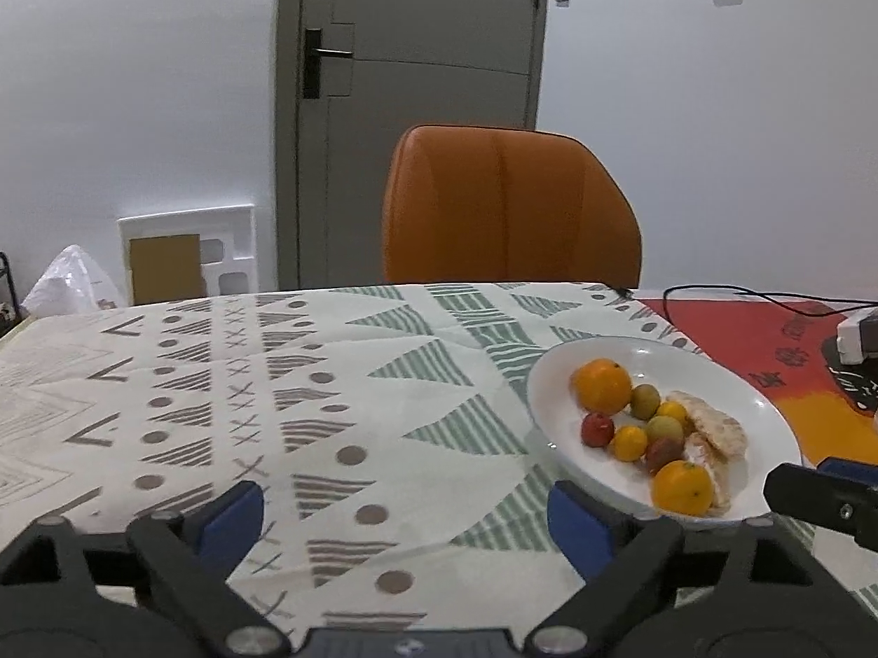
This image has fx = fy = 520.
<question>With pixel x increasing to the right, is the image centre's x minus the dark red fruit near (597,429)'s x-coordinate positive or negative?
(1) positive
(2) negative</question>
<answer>2</answer>
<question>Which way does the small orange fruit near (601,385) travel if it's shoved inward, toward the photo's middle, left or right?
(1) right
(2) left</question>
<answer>2</answer>
